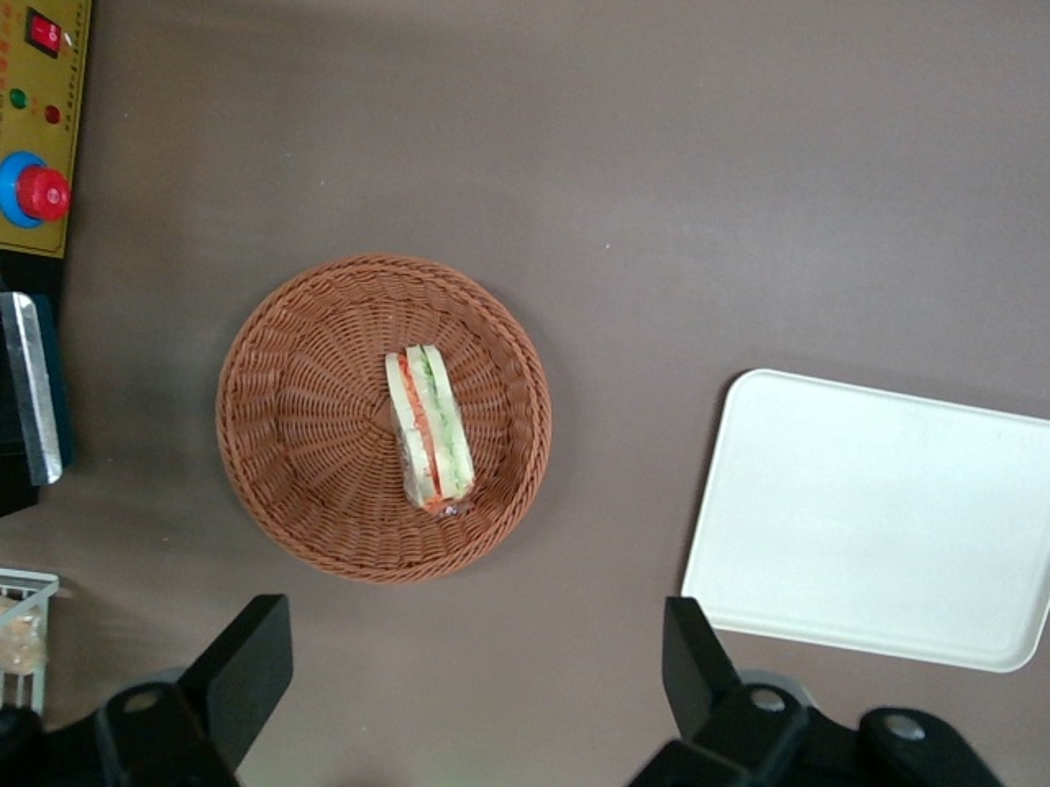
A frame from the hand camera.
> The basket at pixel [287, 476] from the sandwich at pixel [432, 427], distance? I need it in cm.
Roughly 17.7 centimeters.
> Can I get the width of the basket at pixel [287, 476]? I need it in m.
Roughly 0.290 meters.
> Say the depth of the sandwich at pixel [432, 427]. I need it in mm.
Roughly 516 millimeters.
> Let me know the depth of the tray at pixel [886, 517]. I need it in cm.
Roughly 62.9 centimeters.
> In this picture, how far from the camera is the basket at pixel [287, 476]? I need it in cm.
Roughly 59.8 centimeters.
